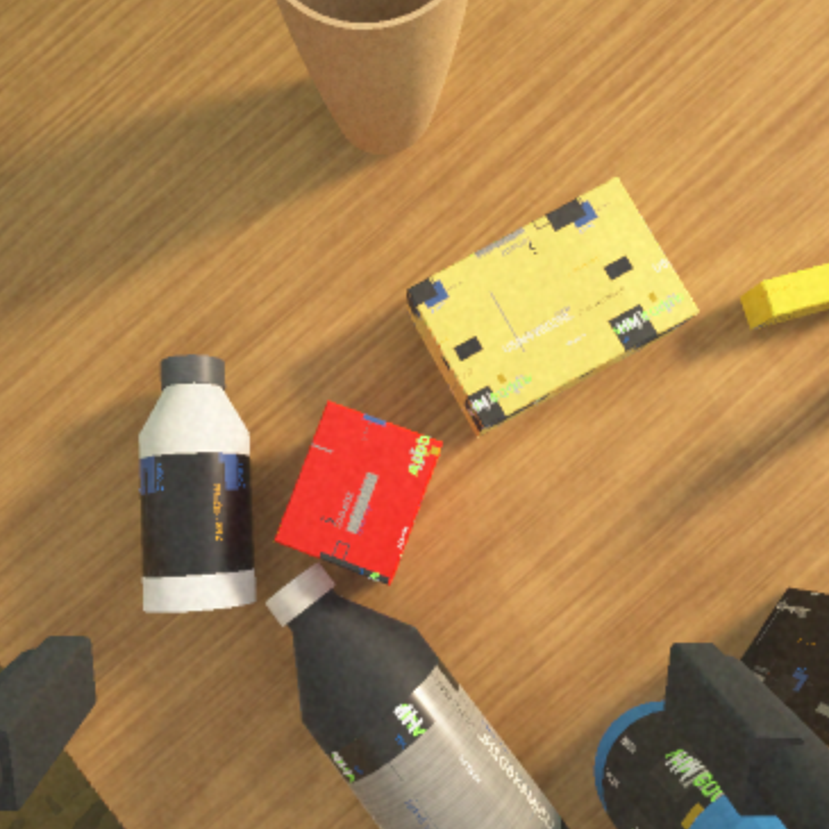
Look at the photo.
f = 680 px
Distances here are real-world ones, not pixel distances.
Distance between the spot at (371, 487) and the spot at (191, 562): 3.3 inches
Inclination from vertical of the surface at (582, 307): 90 degrees
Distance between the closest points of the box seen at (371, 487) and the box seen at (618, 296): 0.8 inches
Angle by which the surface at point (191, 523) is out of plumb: 78 degrees
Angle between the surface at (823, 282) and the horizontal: 0 degrees
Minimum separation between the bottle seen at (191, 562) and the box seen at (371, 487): 0.7 inches
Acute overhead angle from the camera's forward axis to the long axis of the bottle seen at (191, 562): 1 degree
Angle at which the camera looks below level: 81 degrees
